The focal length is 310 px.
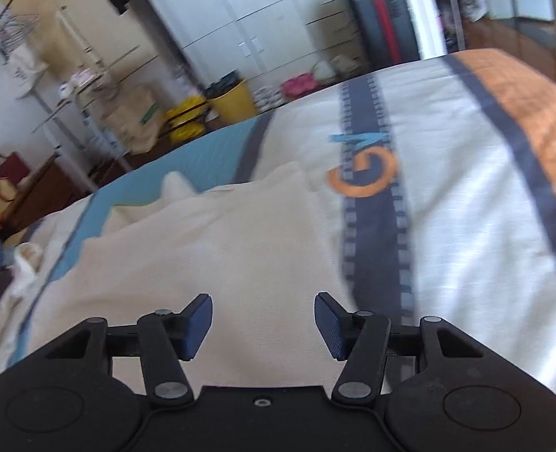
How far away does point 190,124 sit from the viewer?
1.77 metres

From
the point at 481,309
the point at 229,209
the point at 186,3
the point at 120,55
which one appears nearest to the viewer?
the point at 481,309

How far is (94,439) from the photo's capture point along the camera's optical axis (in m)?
0.04

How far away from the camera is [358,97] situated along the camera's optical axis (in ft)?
1.41

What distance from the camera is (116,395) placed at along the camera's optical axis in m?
0.05

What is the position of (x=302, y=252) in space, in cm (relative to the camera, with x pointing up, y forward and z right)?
(-2.3, 27.3, 2.1)

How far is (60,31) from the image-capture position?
1365mm

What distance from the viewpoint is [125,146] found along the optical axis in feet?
5.23

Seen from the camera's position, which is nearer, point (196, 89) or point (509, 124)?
point (509, 124)

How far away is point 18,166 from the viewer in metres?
1.21

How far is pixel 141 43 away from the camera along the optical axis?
1.54m

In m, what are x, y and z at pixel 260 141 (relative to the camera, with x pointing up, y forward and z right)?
(0.129, 0.460, -0.026)

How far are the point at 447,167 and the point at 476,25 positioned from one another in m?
2.25

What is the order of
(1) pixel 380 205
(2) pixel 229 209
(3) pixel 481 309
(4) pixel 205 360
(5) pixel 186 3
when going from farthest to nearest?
(5) pixel 186 3, (2) pixel 229 209, (1) pixel 380 205, (4) pixel 205 360, (3) pixel 481 309

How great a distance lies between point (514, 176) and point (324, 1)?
5.564 ft

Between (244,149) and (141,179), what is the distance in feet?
0.91

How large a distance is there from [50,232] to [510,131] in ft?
3.31

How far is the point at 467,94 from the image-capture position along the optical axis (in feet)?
1.06

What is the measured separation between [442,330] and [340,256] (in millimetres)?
176

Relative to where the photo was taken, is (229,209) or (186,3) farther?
(186,3)

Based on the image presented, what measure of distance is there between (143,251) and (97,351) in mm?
326

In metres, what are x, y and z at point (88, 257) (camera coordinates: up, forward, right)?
(-0.048, 0.414, -0.290)

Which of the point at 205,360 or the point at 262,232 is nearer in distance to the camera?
the point at 205,360
